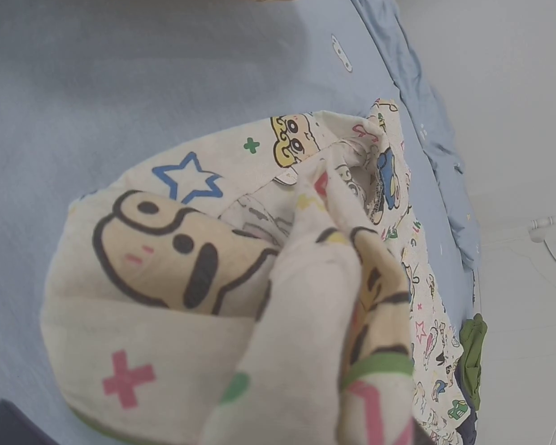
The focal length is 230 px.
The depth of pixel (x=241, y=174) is four inches.
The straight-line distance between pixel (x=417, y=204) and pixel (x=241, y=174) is thirteen inches.
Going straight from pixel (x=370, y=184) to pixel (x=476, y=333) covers twenty-six inches.
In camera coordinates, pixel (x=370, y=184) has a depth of six inches.
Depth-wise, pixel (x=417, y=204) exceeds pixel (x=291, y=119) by eight inches.
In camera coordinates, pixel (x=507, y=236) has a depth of thirty-seven inches.
